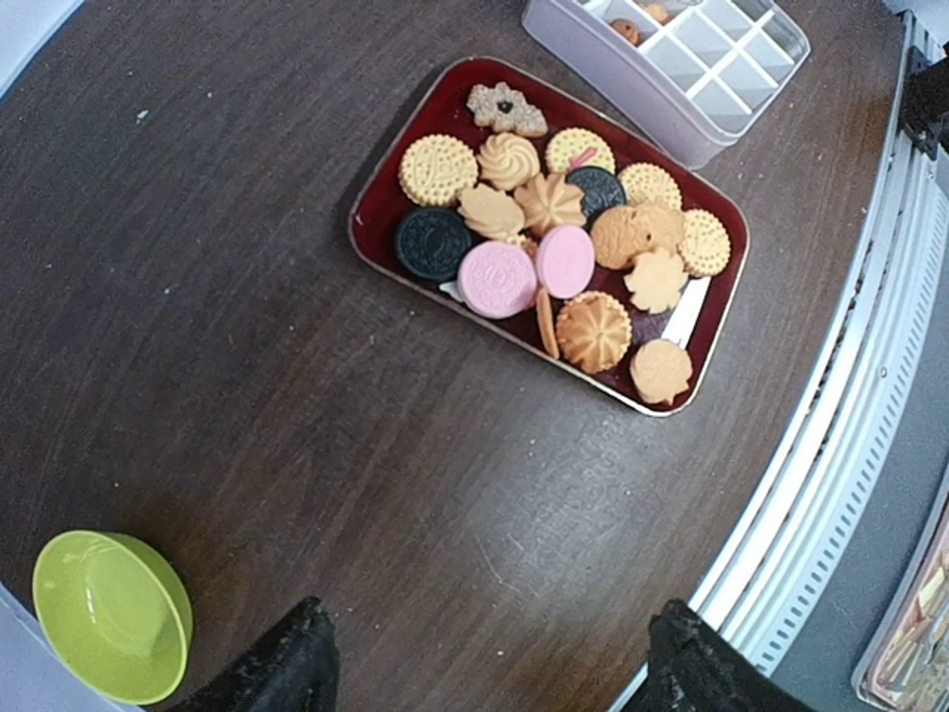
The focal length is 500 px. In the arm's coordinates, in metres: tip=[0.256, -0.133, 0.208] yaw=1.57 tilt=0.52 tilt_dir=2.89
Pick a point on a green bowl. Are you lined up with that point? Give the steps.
Green bowl: at (104, 616)
Spot straight below the gripper: (447, 485)
Offset right in the image ≈ -0.233 m
Offset up in the image ≈ -0.098 m
Image right, in the arm's axes = (cos(yaw), sin(yaw)) = (cos(1.57), sin(1.57)) = (0.001, 1.000)
Image up, in the arm's axes = (-sin(yaw), cos(yaw)) = (-1.000, 0.001)
Move = offset right * image right + offset up * image up = -0.233 * (0.001, 1.000) + (-0.098) * (-1.000, 0.001) = (0.098, -0.233) m
New position = tip + move = (0.256, -0.133) + (0.098, -0.233) = (0.354, -0.366) m
Length of the move = sqrt(0.098^2 + (-0.233)^2) = 0.253 m
Lined up (within 0.02 m)? 0.253 >= 0.02, so no
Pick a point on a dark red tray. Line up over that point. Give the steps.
Dark red tray: at (383, 186)
Spot straight below the gripper: (447, 485)
Offset right in the image ≈ -0.042 m
Offset up in the image ≈ 0.178 m
Image right, in the arm's axes = (cos(yaw), sin(yaw)) = (cos(1.57), sin(1.57)) = (0.001, 1.000)
Image up, in the arm's axes = (-sin(yaw), cos(yaw)) = (-1.000, 0.001)
Move = offset right * image right + offset up * image up = -0.042 * (0.001, 1.000) + 0.178 * (-1.000, 0.001) = (-0.178, -0.042) m
New position = tip + move = (0.256, -0.133) + (-0.178, -0.042) = (0.078, -0.175) m
Length of the move = sqrt((-0.178)^2 + (-0.042)^2) = 0.183 m
Lined up before moving (within 0.02 m)? 0.183 >= 0.02, so no
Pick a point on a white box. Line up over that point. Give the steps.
White box: at (647, 100)
Spot straight below the gripper: (447, 485)
Offset right in the image ≈ 0.130 m
Offset up in the image ≈ 0.252 m
Image right, in the arm's axes = (cos(yaw), sin(yaw)) = (cos(1.57), sin(1.57)) = (0.001, 1.000)
Image up, in the arm's axes = (-sin(yaw), cos(yaw)) = (-1.000, 0.001)
Move = offset right * image right + offset up * image up = 0.130 * (0.001, 1.000) + 0.252 * (-1.000, 0.001) = (-0.252, 0.130) m
New position = tip + move = (0.256, -0.133) + (-0.252, 0.130) = (0.004, -0.003) m
Length of the move = sqrt((-0.252)^2 + 0.130^2) = 0.284 m
Lined up before moving (within 0.02 m)? 0.284 >= 0.02, so no
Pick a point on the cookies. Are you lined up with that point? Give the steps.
Cookies: at (556, 245)
Spot straight below the gripper: (447, 485)
Offset right in the image ≈ 0.061 m
Offset up in the image ≈ 0.140 m
Image right, in the arm's axes = (cos(yaw), sin(yaw)) = (cos(1.57), sin(1.57)) = (0.001, 1.000)
Image up, in the arm's axes = (-sin(yaw), cos(yaw)) = (-1.000, 0.001)
Move = offset right * image right + offset up * image up = 0.061 * (0.001, 1.000) + 0.140 * (-1.000, 0.001) = (-0.140, 0.061) m
New position = tip + move = (0.256, -0.133) + (-0.140, 0.061) = (0.116, -0.072) m
Length of the move = sqrt((-0.140)^2 + 0.061^2) = 0.153 m
Lined up (within 0.02 m)? 0.153 >= 0.02, so no
